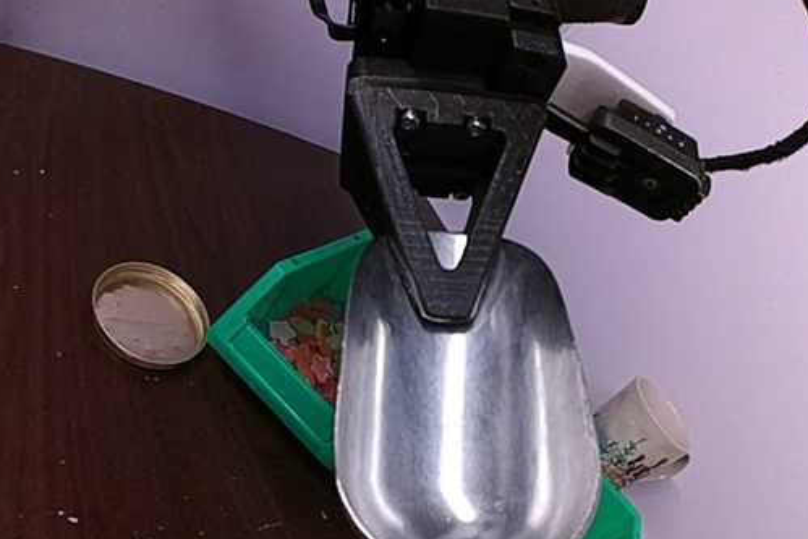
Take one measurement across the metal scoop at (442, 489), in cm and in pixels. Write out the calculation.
Real span ≈ 5.6 cm
Edges: (339, 489), (599, 489)
Span in pixels = 599 − 339 = 260 px
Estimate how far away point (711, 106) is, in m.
0.616
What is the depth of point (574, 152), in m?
0.200
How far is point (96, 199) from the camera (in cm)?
35.6
